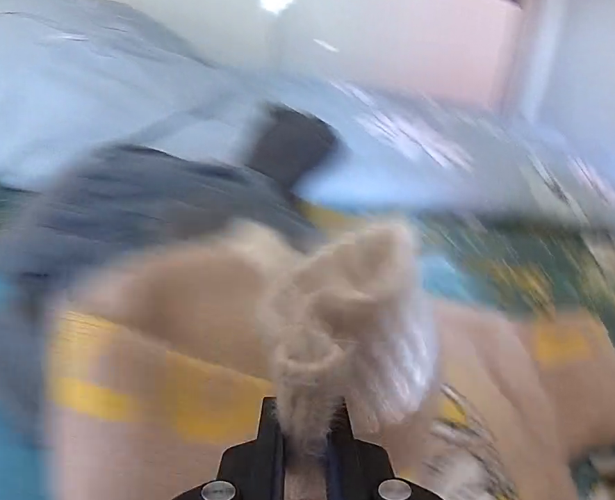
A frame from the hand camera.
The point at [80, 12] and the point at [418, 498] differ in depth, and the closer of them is the point at [418, 498].
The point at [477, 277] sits 45 cm from the camera.
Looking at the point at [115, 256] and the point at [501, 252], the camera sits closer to the point at [115, 256].
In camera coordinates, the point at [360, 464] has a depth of 8 cm.
